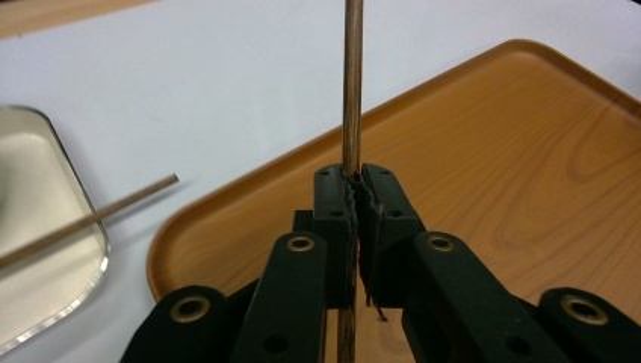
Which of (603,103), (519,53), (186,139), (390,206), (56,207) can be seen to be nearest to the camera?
(390,206)

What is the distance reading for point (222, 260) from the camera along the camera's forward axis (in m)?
0.178

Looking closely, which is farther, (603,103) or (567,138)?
(603,103)

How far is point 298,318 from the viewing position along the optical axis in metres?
0.052

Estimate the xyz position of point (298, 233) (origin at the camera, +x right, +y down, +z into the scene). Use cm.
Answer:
(-0.5, 1.2, 7.5)

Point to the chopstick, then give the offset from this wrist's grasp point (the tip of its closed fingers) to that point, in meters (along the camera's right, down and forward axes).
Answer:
(351, 91), offset (0.001, -0.037, -0.006)

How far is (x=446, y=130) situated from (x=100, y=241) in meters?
0.238

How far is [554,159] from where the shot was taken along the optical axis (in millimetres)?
243

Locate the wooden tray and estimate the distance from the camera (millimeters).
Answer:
(528, 150), 245 millimeters

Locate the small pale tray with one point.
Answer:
(38,250)

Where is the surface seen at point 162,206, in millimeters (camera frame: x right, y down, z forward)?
(-95, 15, 197)

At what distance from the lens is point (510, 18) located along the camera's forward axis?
0.358 m

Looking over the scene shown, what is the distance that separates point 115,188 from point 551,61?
1.241ft

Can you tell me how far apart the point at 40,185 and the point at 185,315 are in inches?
7.93

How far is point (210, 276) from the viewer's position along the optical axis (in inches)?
6.80

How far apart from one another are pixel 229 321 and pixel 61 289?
0.518 feet

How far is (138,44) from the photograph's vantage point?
10.89 inches

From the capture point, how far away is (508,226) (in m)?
0.207

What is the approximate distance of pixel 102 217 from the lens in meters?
0.167
